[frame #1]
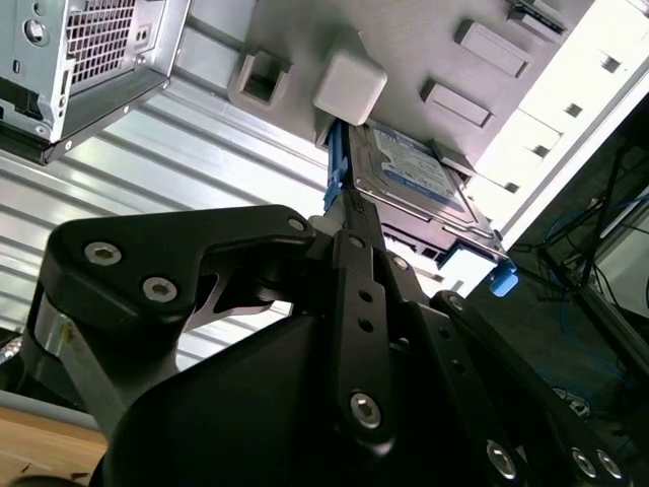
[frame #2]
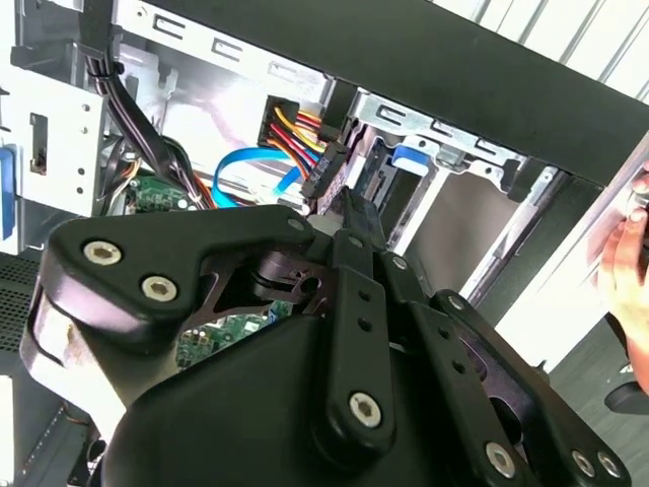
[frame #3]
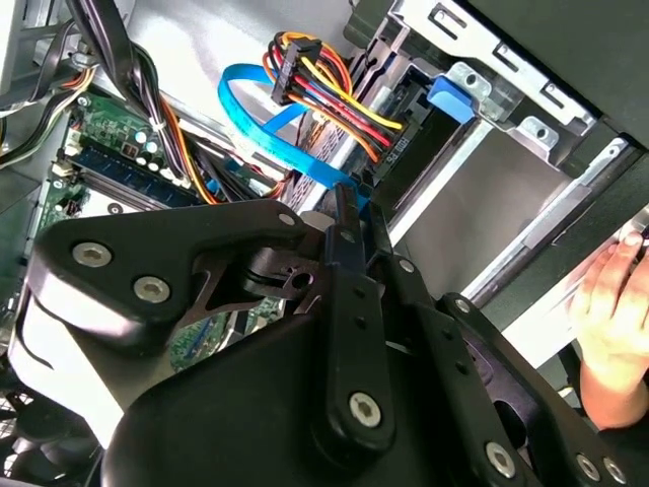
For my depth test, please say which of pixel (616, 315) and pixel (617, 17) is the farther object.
pixel (616, 315)
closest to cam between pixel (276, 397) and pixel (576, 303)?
pixel (276, 397)
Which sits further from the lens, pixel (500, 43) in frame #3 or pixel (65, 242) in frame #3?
pixel (500, 43) in frame #3
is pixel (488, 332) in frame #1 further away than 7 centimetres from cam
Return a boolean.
True
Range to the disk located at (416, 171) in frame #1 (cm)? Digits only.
26.5
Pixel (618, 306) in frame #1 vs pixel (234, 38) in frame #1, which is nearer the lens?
pixel (234, 38) in frame #1
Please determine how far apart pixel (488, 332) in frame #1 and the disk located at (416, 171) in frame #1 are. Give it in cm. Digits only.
16.6
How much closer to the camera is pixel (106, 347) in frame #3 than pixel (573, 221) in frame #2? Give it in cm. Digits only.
11.7
